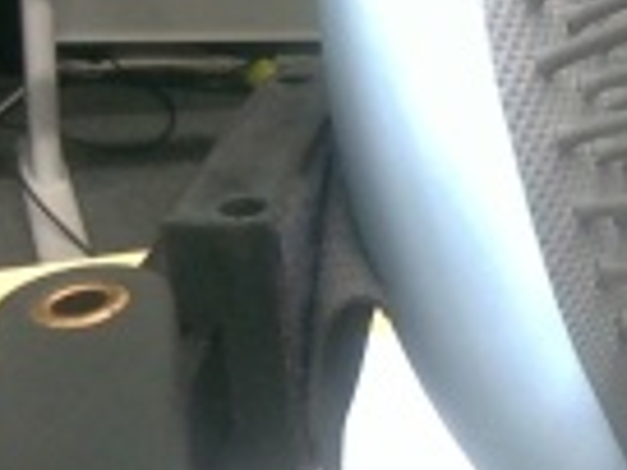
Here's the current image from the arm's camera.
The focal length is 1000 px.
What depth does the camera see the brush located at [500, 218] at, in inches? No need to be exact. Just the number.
3
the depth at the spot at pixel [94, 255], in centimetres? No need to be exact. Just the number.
161
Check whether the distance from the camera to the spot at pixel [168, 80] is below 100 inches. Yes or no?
Yes
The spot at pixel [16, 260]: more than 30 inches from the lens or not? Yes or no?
Yes
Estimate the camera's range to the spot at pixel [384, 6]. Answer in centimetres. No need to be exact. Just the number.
9
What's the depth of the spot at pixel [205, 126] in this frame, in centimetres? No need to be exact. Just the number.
197
